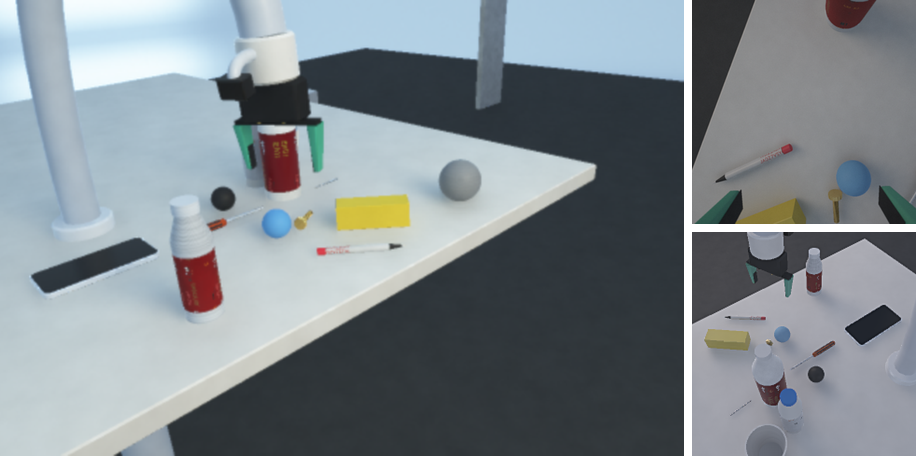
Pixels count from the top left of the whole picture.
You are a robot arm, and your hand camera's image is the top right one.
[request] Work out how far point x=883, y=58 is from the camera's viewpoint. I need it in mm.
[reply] 216 mm
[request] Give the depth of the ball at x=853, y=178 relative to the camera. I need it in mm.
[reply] 202 mm
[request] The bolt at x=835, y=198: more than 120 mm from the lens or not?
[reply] yes
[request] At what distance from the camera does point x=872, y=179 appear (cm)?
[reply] 24.3 cm
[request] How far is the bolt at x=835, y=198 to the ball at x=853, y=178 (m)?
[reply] 0.049 m
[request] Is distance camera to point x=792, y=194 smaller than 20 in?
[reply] yes
